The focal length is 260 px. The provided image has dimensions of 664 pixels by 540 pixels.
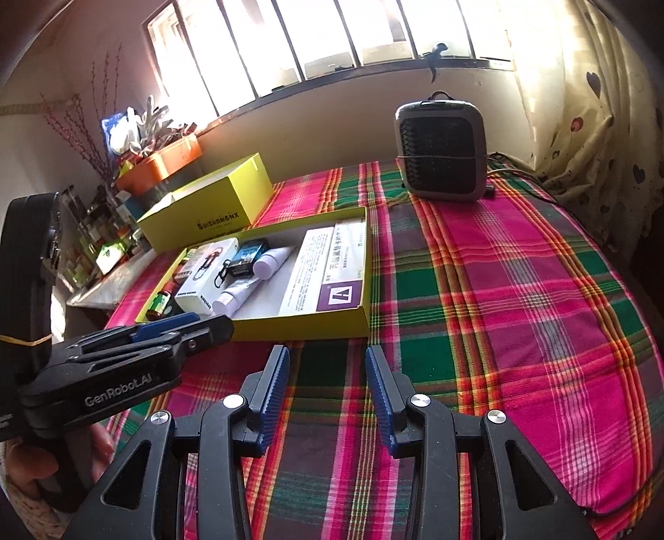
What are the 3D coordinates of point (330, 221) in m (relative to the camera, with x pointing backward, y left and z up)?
(-0.290, 0.000, 0.074)

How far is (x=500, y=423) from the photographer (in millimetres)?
60

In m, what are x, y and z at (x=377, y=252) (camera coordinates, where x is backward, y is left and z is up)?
(-0.263, -0.050, 0.034)

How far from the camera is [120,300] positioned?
0.398 meters

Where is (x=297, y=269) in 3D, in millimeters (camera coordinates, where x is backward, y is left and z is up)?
(-236, 30, 15)

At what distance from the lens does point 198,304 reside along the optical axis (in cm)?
25.2

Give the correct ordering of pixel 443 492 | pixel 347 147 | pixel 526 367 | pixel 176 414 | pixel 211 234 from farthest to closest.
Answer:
pixel 347 147 → pixel 211 234 → pixel 176 414 → pixel 526 367 → pixel 443 492

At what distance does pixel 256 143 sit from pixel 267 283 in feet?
1.732

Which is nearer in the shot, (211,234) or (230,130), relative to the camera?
(211,234)

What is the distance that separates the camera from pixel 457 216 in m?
0.274

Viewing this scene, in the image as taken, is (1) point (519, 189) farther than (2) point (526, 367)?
Yes

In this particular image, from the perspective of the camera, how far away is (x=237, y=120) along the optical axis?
56.7cm

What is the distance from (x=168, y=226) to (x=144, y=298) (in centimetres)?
15.5

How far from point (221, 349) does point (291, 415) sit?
103 mm

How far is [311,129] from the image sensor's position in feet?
1.821

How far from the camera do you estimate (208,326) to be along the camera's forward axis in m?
0.143

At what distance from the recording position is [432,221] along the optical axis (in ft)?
0.908

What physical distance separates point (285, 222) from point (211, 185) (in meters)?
0.173

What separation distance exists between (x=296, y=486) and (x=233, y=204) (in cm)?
39.2

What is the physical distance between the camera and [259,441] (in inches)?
2.62

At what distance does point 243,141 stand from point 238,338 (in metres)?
0.614

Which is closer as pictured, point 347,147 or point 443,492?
point 443,492

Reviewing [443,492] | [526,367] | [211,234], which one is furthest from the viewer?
[211,234]
